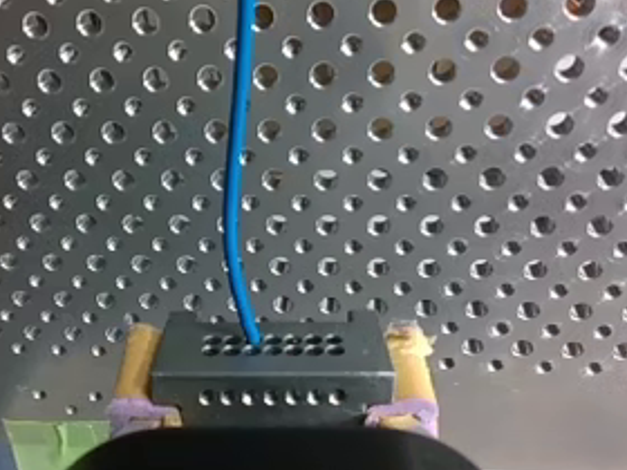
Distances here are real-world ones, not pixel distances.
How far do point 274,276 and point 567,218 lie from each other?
11.4 cm

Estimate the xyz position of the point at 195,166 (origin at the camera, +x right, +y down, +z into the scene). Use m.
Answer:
(-0.045, -0.026, 0.254)

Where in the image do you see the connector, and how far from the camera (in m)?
(272, 372), 0.106 m

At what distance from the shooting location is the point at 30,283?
0.29 metres

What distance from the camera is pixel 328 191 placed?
0.26m

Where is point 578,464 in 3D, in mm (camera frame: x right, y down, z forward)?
(124, 107, 323)

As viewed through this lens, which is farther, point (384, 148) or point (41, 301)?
point (41, 301)

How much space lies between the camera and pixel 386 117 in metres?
0.24

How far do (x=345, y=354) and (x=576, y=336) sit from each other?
202mm

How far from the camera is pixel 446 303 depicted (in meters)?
0.28

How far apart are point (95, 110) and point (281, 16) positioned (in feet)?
0.25

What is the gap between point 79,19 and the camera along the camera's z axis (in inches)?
8.96

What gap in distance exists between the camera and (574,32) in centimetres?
22.1

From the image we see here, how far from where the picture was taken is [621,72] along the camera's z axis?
8.97 inches

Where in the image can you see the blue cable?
(234, 189)

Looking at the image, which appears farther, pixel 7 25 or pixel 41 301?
pixel 41 301

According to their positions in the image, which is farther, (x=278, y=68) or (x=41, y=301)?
(x=41, y=301)

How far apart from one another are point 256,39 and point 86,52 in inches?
2.39

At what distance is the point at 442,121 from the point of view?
0.24 m
